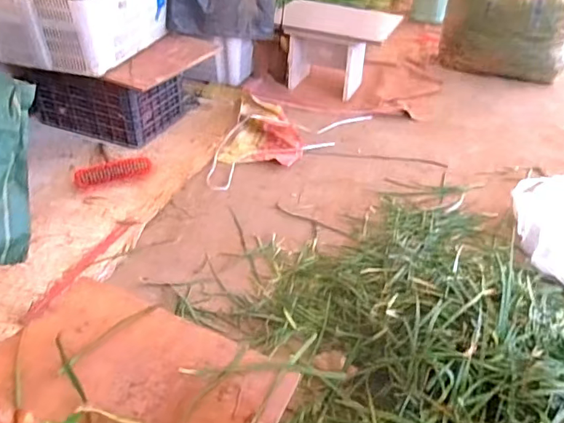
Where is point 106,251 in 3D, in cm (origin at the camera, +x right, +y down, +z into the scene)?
(-44.8, 10.1, 126.9)

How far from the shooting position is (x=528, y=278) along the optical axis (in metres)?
1.080

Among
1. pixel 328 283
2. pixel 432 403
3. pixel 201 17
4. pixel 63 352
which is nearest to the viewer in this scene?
pixel 63 352

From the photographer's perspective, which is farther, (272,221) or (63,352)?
(272,221)

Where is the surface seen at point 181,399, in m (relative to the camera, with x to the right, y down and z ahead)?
(-0.130, 0.243, 0.643)

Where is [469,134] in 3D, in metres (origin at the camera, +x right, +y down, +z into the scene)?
(0.692, -0.286, 1.743)

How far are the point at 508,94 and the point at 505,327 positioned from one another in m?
1.347

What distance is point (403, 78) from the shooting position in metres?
2.034

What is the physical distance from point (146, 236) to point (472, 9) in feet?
5.247

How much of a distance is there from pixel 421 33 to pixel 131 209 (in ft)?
6.052

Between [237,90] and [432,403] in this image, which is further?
[237,90]

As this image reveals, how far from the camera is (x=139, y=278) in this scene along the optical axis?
1202mm

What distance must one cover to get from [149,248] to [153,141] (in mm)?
541

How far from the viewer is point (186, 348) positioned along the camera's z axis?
696 millimetres

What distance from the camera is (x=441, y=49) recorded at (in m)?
2.174

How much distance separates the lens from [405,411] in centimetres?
91.6

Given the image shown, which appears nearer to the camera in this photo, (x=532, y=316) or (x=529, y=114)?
(x=532, y=316)

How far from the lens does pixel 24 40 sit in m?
1.434

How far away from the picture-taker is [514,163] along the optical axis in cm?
161.8

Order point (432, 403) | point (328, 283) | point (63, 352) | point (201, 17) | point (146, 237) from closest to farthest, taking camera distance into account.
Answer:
point (63, 352), point (432, 403), point (328, 283), point (146, 237), point (201, 17)

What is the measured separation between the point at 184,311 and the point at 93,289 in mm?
400

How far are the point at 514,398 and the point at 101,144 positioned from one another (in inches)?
56.34

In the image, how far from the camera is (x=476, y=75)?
2.101 metres
